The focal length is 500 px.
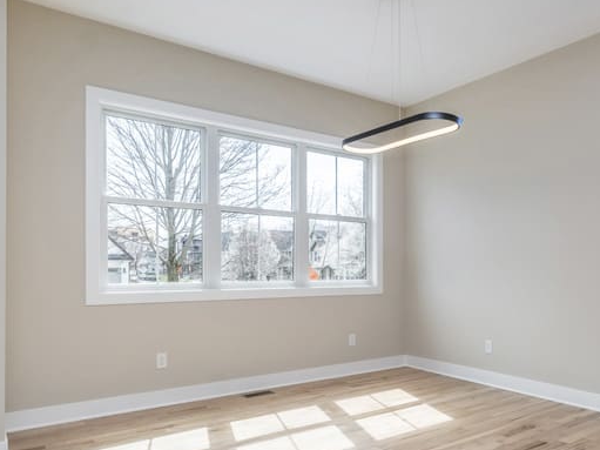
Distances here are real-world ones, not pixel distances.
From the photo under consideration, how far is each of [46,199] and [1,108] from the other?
0.84 m

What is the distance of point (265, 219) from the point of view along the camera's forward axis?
16.5ft

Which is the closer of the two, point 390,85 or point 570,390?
point 570,390

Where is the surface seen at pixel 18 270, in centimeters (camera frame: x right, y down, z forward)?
(-194, 35, 393)

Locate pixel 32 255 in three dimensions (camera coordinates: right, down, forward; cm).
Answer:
(-187, 25, 398)

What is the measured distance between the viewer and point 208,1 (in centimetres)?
390

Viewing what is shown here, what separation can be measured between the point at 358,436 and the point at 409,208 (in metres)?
3.12

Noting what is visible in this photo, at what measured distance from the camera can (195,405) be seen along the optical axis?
13.9 ft

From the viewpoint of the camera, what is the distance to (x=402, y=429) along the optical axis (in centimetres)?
338

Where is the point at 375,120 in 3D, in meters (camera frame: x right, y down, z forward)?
(0.89, -1.17, 5.72)

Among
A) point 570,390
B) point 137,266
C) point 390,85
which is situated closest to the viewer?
point 570,390

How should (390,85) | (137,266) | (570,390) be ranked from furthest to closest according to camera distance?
(390,85)
(137,266)
(570,390)

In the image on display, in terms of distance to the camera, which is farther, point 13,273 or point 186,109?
point 186,109

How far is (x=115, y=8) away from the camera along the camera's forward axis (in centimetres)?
412

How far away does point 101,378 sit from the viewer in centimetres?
412

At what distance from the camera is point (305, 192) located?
5.29m

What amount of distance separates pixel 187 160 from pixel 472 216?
109 inches

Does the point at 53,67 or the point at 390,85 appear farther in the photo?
the point at 390,85

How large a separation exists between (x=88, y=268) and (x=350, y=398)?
2.34 m

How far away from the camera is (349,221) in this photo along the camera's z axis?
5.57 m

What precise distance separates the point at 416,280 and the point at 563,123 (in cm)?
234

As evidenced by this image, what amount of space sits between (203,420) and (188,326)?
90 cm

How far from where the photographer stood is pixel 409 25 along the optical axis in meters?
3.97
